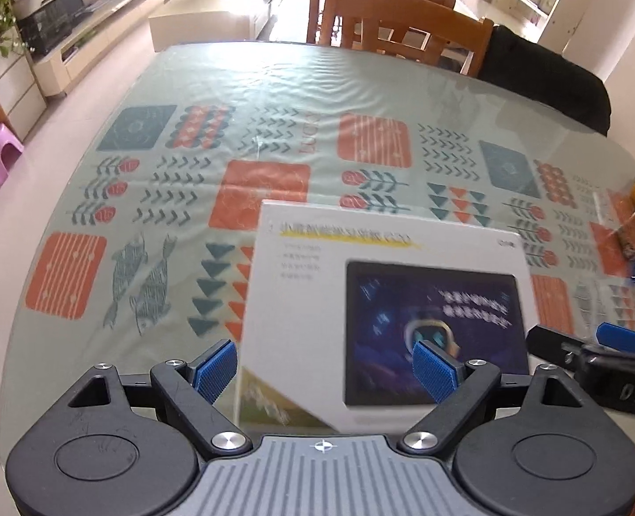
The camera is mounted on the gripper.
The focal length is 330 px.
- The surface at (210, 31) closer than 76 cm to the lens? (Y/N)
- N
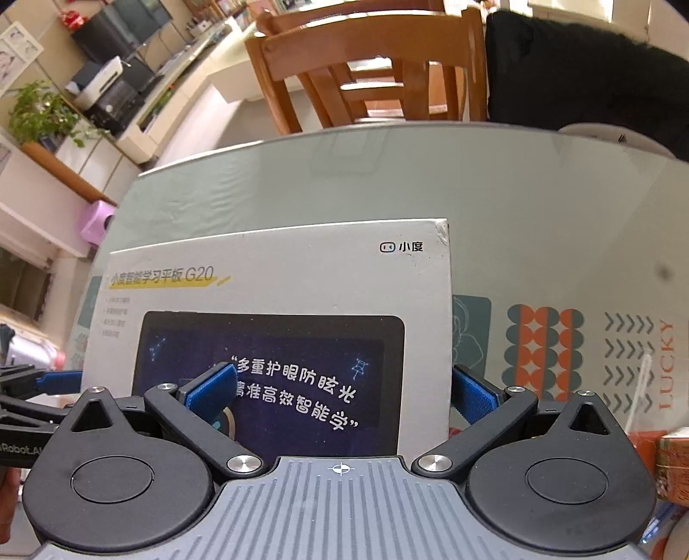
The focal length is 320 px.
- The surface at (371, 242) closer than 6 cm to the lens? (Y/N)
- N
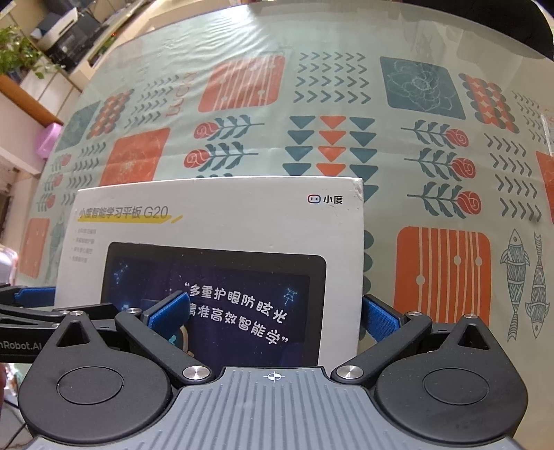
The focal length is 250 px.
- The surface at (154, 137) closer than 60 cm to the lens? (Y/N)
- Y
